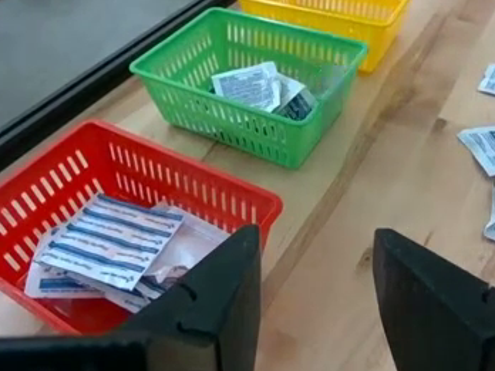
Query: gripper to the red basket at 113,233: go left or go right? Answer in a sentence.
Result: With respect to the fingers, the red basket at 113,233 is located on the left.
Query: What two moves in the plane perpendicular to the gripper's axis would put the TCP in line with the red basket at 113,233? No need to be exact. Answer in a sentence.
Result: Aligning the claw with the red basket at 113,233 in the gripper frame takes 107 mm left and 72 mm down.
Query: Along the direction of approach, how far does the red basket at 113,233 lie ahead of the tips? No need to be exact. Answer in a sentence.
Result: The red basket at 113,233 lies ahead of the gripper tips, along the gripper axis, by 139 mm.
